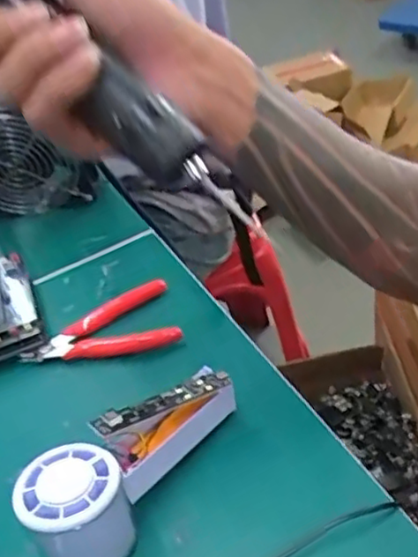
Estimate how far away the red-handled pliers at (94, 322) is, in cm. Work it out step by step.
Edges: (20, 359), (166, 284)
Actual size across the view ≈ 13.0 cm
Size in the image = sqrt((166 - 20)^2 + (359 - 284)^2) = 164 px
Focal length ≈ 660 px
Distance = focal length * actual size / size in the image = 660 * 13.0 / 164 = 52.3 cm
